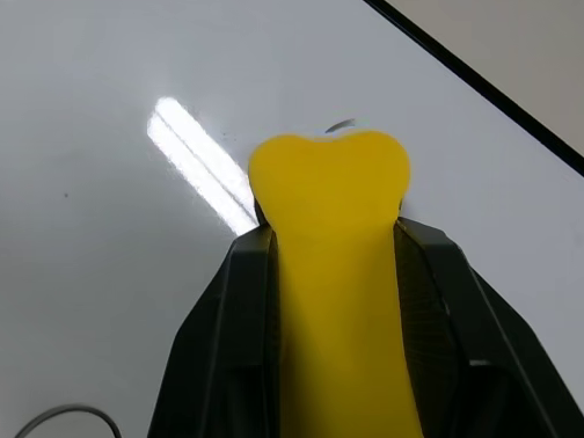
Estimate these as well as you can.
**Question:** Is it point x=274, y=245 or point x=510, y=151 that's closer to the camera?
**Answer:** Point x=274, y=245

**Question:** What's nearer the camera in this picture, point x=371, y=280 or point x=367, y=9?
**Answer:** Point x=371, y=280

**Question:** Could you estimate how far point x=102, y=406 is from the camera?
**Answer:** 0.11 m

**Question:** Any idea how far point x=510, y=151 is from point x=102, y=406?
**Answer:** 0.12 m

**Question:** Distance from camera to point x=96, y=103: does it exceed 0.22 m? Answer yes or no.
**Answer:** No

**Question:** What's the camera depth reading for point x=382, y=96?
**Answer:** 0.13 m

